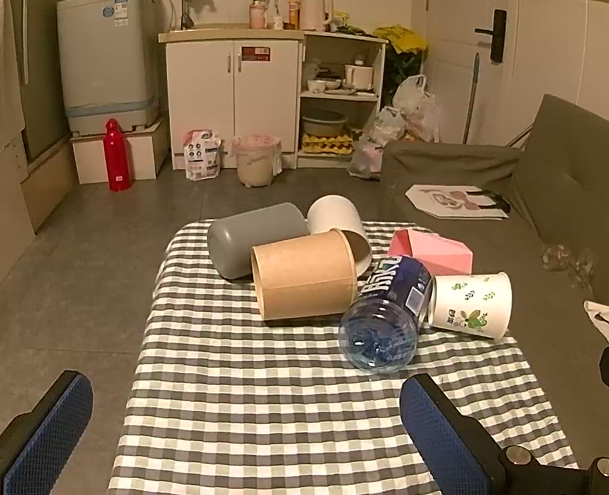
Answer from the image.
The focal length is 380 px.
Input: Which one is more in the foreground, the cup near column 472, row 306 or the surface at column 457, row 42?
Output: Pretty sure it's the cup near column 472, row 306.
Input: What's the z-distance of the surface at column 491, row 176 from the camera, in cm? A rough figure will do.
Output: The depth is 126 cm.
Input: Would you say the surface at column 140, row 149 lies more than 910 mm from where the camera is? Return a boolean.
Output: True
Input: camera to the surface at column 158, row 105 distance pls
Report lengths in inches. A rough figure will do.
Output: I'd estimate 75 in.
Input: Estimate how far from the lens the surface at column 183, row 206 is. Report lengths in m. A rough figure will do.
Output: It's 1.67 m away.
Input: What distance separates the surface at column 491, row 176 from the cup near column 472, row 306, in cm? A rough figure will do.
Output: Somewhere around 111 cm.
